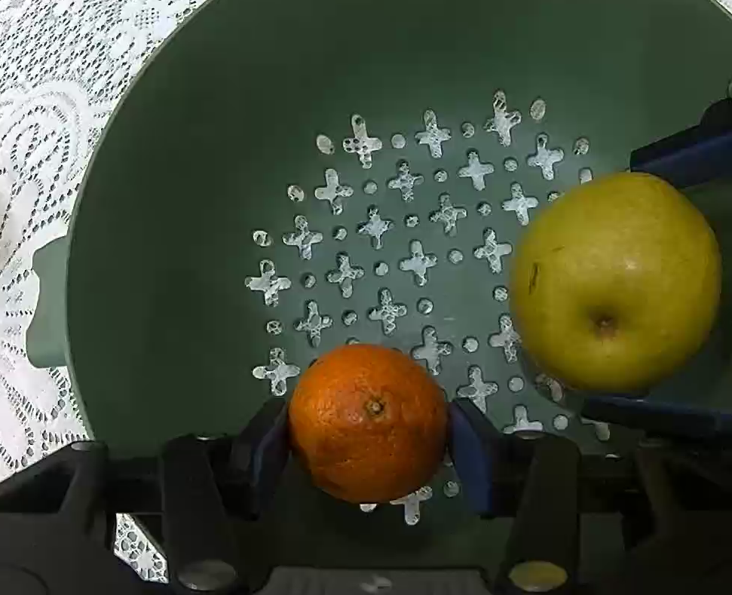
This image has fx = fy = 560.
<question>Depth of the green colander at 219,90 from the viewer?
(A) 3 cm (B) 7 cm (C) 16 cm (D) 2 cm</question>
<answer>(C) 16 cm</answer>
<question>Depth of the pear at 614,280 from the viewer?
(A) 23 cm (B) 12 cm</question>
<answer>(B) 12 cm</answer>
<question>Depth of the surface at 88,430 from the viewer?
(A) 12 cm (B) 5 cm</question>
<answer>(A) 12 cm</answer>
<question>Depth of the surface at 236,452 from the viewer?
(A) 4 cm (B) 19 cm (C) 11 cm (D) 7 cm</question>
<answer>(C) 11 cm</answer>
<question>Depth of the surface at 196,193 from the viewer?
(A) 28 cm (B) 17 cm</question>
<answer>(B) 17 cm</answer>
